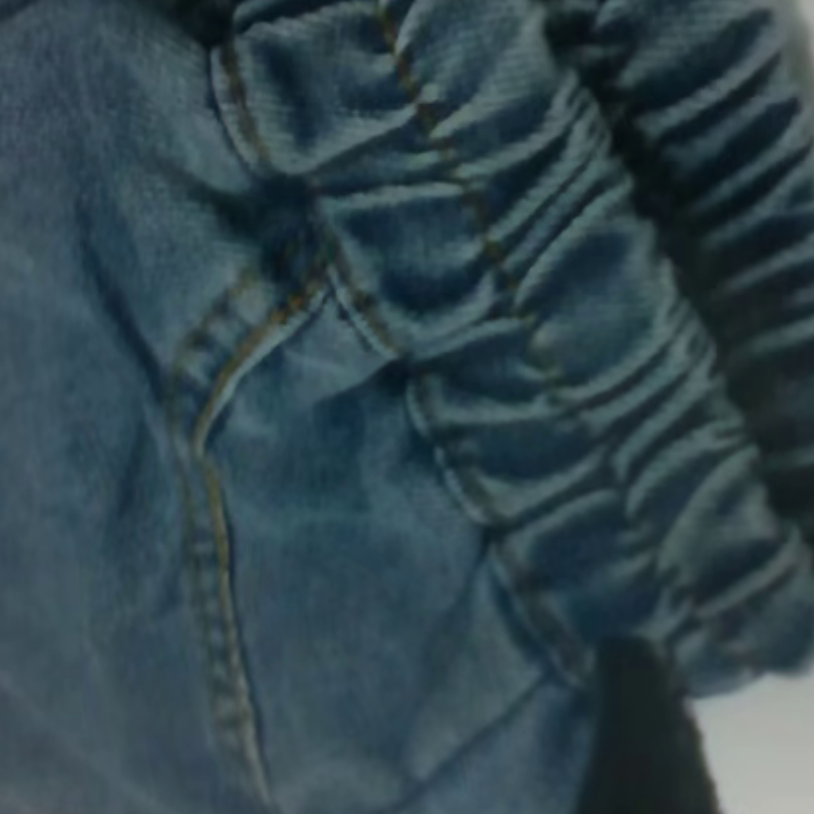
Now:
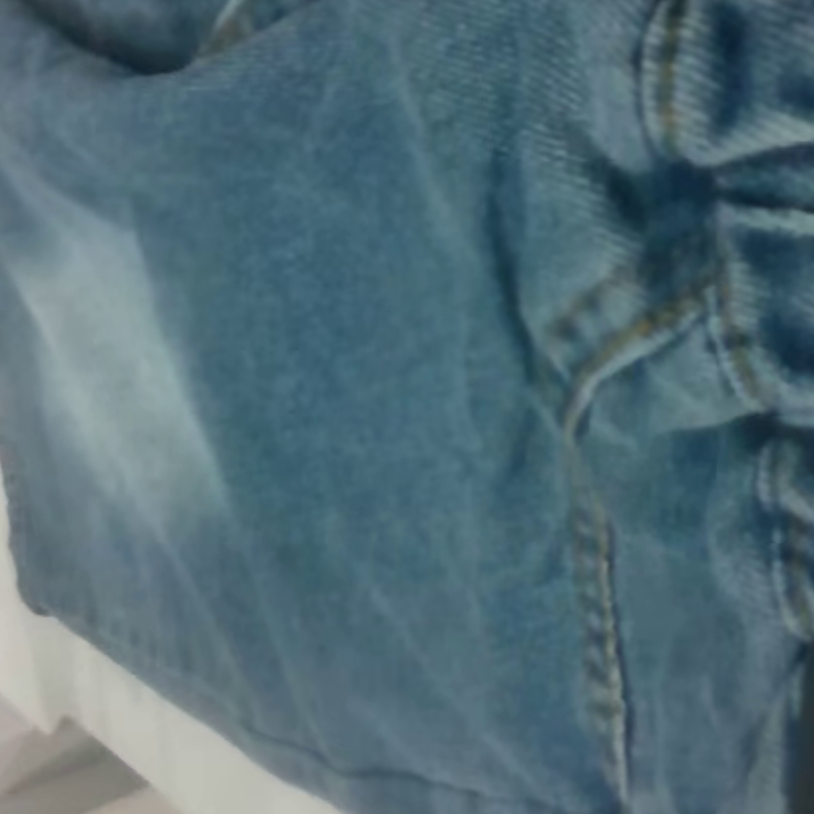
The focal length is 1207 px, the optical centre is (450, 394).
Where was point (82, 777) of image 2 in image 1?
out of view
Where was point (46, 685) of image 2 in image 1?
out of view
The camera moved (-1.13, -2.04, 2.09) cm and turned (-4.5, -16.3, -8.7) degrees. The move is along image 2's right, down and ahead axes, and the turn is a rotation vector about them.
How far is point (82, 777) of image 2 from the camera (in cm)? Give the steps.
In image 1: out of view, so can't triangulate
Estimated depth ≈ 308.9 cm
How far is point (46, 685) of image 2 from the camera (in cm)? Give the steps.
In image 1: out of view, so can't triangulate
Estimated depth ≈ 56.8 cm
